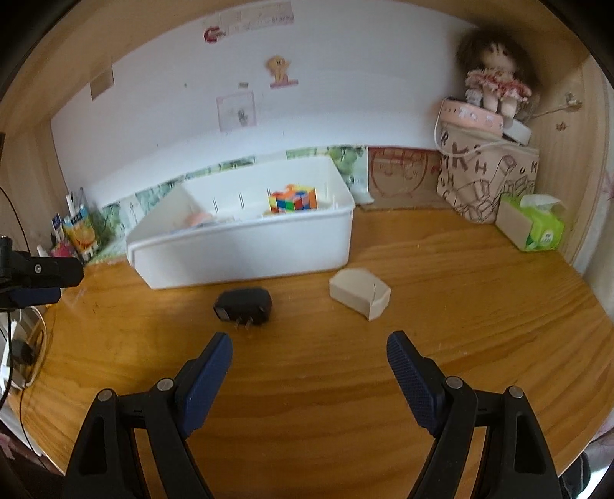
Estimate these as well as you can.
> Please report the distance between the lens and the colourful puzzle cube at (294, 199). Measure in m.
0.33
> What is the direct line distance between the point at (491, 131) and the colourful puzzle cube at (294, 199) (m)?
0.37
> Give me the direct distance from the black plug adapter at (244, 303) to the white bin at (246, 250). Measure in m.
0.06
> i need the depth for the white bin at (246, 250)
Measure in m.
0.26
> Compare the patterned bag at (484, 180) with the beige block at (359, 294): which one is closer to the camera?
beige block
